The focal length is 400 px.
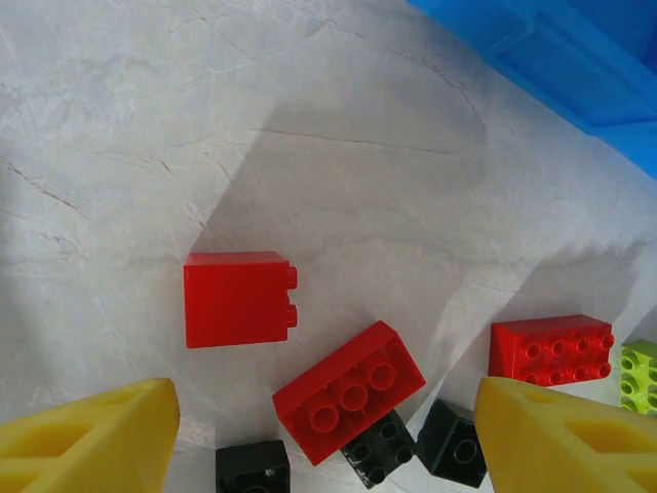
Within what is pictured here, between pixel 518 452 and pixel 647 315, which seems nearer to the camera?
pixel 518 452

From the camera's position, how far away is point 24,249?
15.8 centimetres

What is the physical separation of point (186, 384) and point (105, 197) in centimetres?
8.9

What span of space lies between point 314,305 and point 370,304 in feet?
0.09

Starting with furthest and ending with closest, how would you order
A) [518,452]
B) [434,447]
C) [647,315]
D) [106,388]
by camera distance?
[647,315]
[434,447]
[106,388]
[518,452]

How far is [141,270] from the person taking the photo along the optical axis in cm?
17.1

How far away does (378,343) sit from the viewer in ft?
0.59

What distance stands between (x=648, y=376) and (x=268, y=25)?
11.03 inches

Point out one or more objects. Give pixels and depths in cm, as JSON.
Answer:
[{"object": "studded red block", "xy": [349, 390], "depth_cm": 18.4}, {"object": "tipped red block", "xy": [238, 299], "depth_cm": 15.2}]

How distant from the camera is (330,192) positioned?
7.40 inches

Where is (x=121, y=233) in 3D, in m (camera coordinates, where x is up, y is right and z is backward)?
(0.006, -0.084, -0.167)

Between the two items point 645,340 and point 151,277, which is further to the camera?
point 645,340

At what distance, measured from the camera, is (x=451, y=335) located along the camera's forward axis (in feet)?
0.71

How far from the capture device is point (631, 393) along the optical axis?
24.2cm

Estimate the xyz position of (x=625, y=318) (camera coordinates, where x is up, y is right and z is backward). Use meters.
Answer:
(-0.044, 0.188, -0.247)

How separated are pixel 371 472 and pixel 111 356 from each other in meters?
0.13

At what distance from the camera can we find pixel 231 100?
0.17 meters

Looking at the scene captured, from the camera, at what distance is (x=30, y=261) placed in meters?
0.16
